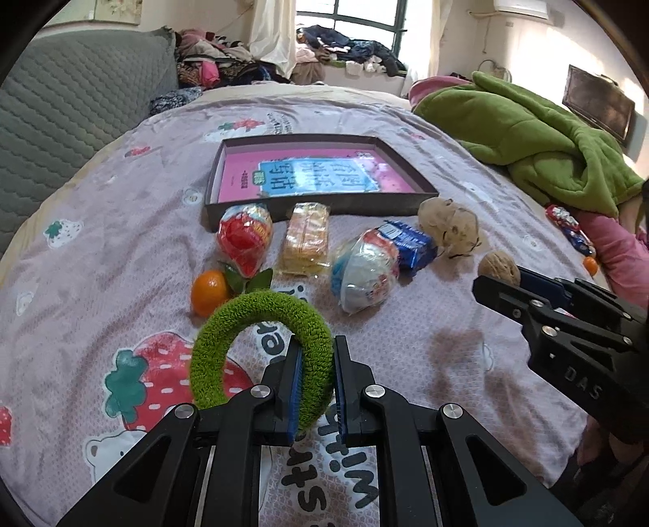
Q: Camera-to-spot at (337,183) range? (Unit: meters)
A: 0.344 meters
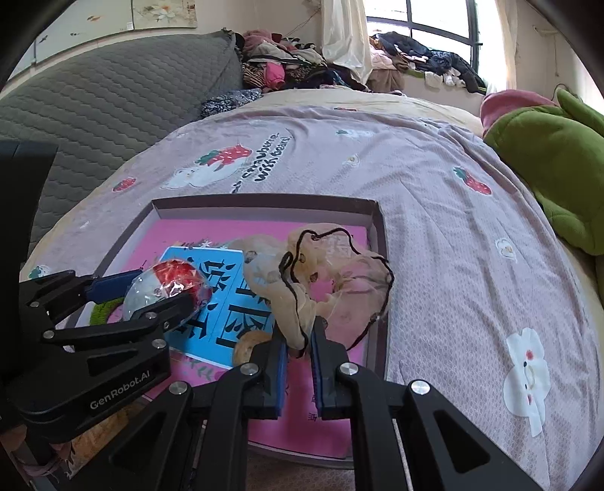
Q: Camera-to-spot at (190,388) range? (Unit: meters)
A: 0.064 meters
